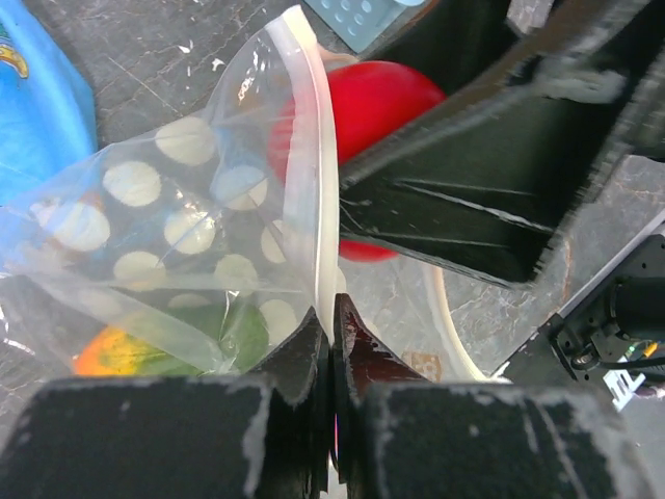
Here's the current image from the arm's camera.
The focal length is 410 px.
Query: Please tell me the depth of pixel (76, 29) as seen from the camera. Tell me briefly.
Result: Pixel (76, 29) sits 283 mm from the camera.
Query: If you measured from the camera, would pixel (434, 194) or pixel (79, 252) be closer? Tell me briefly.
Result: Between pixel (434, 194) and pixel (79, 252), the one more in the foreground is pixel (434, 194).
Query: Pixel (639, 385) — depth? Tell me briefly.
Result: Pixel (639, 385) appears at a camera distance of 430 mm.
